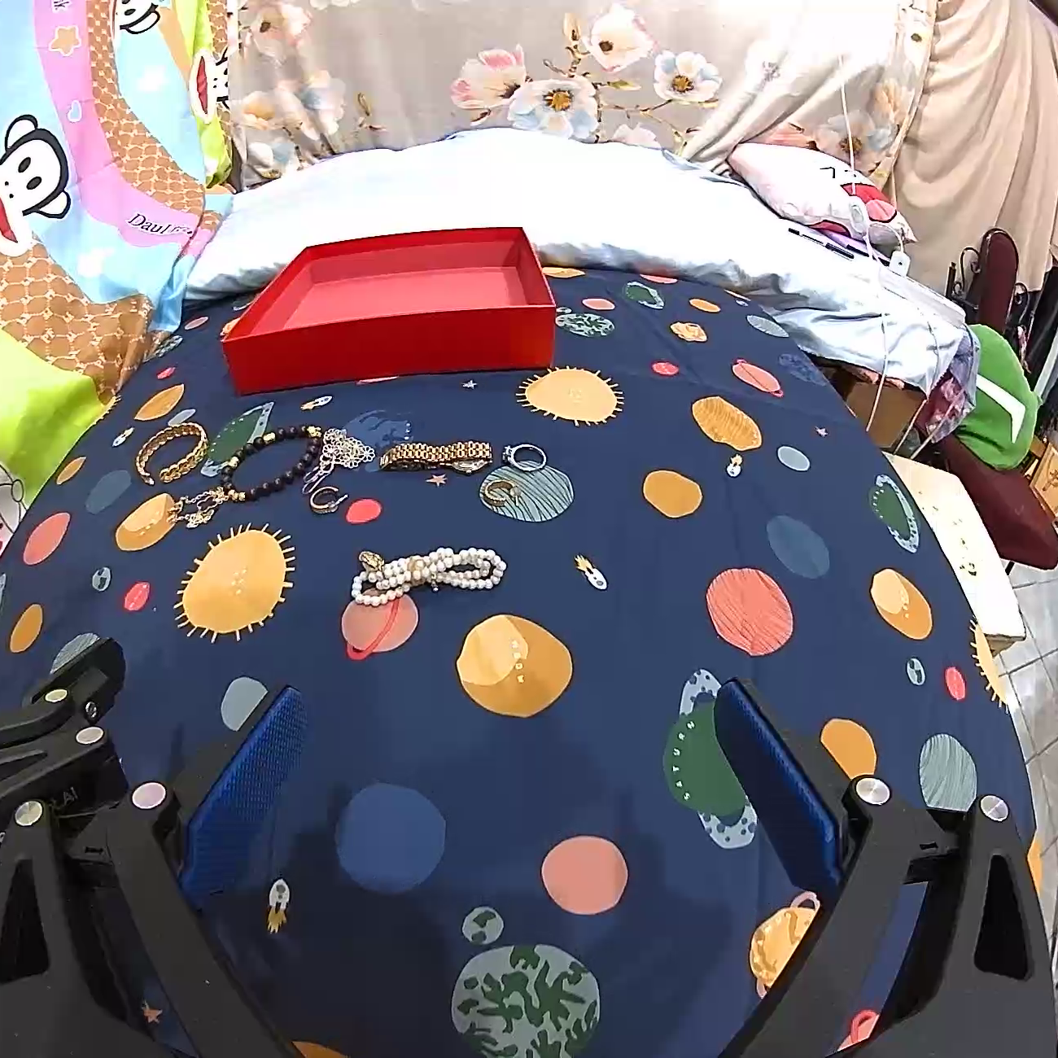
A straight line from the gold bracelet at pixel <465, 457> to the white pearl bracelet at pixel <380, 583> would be 9.3 cm long.
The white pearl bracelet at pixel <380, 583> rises 1.6 cm from the bed.
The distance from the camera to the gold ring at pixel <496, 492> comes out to 26.9 cm.
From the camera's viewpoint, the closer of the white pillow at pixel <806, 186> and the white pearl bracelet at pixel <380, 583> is the white pearl bracelet.
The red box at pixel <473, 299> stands 5.2 cm high.
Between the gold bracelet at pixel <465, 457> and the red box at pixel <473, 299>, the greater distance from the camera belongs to the red box.
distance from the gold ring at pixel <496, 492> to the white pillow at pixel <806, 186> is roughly 108.9 cm
